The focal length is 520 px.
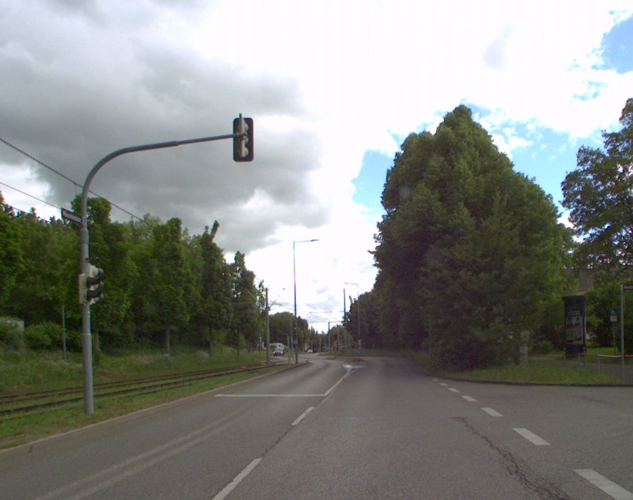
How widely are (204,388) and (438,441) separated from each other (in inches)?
426

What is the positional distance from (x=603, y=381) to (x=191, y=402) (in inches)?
542

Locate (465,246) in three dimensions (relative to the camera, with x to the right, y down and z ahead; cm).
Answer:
(732, -15, 2502)

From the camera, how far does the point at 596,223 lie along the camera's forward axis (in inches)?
945

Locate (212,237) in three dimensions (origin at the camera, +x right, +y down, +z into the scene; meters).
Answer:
(-9.51, -0.84, 51.77)

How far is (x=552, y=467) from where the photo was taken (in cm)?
574

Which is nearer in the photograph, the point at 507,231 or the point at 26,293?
the point at 507,231

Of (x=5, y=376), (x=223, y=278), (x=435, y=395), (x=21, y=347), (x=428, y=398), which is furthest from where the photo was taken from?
(x=223, y=278)

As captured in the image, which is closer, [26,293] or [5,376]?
[5,376]

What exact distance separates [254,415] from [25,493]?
20.6 feet

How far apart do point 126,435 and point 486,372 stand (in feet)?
55.9

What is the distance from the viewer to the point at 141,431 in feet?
32.1

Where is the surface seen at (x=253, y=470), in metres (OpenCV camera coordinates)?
(-0.78, 2.71, 6.27)

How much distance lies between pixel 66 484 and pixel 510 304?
20.9 meters

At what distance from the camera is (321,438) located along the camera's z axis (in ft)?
26.9

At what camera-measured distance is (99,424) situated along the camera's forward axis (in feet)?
33.2

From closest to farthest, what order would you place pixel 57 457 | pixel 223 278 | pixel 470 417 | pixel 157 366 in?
pixel 57 457, pixel 470 417, pixel 157 366, pixel 223 278

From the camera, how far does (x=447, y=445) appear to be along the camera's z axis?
23.9ft

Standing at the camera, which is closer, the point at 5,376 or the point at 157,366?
the point at 5,376

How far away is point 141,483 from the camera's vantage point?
597 cm

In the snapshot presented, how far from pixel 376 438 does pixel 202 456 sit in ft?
8.81

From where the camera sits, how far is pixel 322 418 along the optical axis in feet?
34.6

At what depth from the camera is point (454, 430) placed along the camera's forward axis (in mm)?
8474
